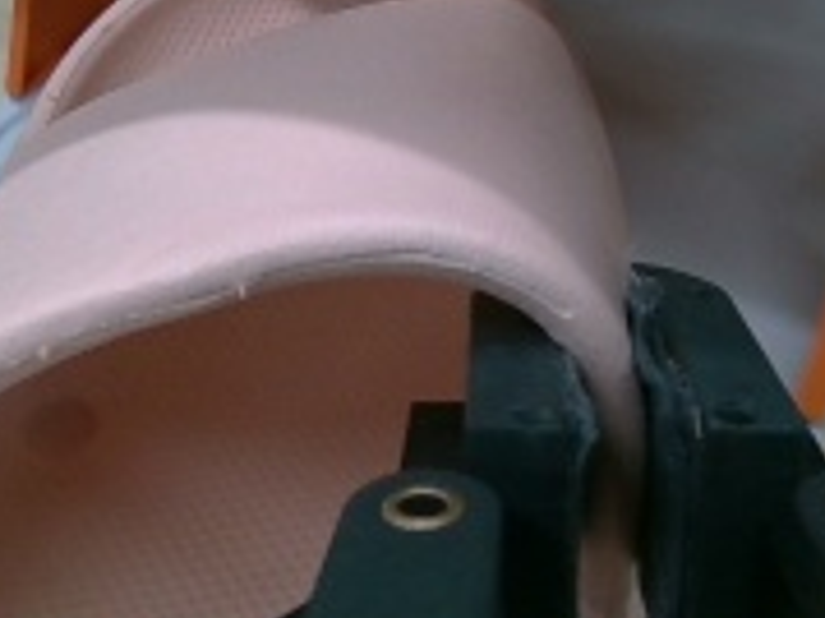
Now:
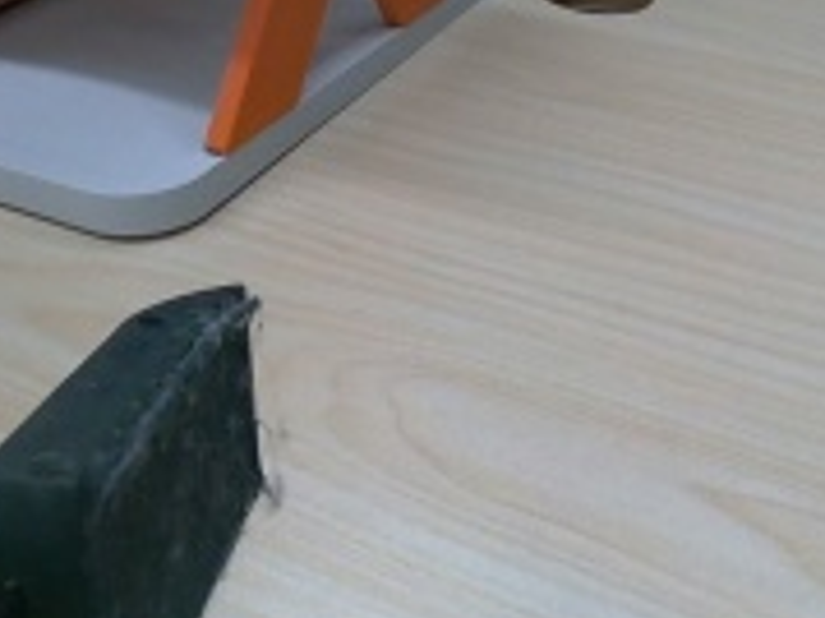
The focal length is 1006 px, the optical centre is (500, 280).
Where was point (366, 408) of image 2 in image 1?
out of view
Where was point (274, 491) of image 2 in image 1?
out of view
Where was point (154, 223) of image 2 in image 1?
hidden
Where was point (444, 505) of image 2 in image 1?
out of view
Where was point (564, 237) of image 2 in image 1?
out of view
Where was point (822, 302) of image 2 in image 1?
out of view
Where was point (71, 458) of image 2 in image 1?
on the gripper
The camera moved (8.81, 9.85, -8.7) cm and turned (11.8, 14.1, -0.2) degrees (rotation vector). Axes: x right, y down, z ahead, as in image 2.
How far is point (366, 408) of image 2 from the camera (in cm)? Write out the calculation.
Match in image 1: out of view, so can't triangulate
Depth by eye: about 21.7 cm
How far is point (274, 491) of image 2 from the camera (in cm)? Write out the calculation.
Match in image 1: out of view, so can't triangulate
Depth by eye: about 19.7 cm
